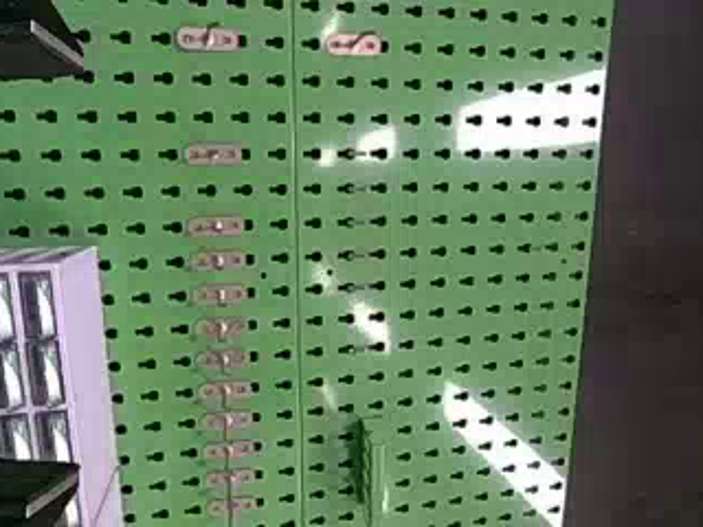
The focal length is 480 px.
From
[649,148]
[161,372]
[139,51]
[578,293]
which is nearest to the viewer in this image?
[139,51]

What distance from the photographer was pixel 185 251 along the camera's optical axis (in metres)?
0.655

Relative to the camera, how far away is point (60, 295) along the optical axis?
19.22 inches

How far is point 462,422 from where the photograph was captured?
827 mm

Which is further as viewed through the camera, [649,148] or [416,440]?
[649,148]

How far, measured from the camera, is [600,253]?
904mm

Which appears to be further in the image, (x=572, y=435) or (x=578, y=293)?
(x=572, y=435)

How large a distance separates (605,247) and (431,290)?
1.239ft

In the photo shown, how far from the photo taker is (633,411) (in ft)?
3.263

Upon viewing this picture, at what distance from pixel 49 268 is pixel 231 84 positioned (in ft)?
1.087

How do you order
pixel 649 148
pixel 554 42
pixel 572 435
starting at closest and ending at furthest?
pixel 554 42 < pixel 649 148 < pixel 572 435

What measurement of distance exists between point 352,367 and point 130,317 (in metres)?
0.341

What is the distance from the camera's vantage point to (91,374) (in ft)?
1.892

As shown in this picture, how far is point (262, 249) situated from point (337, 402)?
0.274 metres

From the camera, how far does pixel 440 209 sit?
738mm

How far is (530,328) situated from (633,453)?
45.2cm

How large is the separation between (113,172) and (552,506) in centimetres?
93.9

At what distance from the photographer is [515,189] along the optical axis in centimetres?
76.3

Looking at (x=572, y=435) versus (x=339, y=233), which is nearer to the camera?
(x=339, y=233)

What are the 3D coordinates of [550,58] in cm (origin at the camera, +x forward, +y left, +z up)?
(73.8, -30.0, 31.1)

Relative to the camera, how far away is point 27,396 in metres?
0.494

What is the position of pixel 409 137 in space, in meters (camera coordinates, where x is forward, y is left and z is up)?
(0.706, -0.084, 0.186)

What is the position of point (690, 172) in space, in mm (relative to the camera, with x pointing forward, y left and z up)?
(916, -625, 169)
